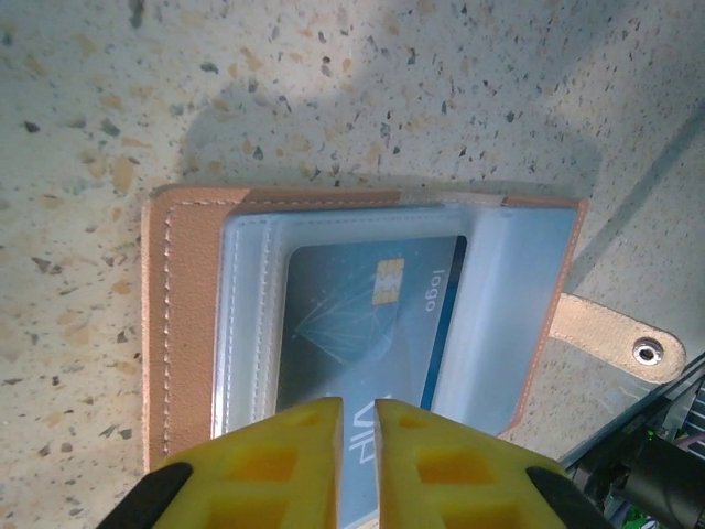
the point at (220, 176) depth from viewpoint - 3.2 in.
the point at (697, 405) depth from viewpoint - 23.5 in.
the point at (57, 181) depth from viewpoint - 2.6 in.
the point at (11, 263) depth from viewpoint - 2.5 in.
the point at (317, 305) depth from viewpoint - 3.6 in.
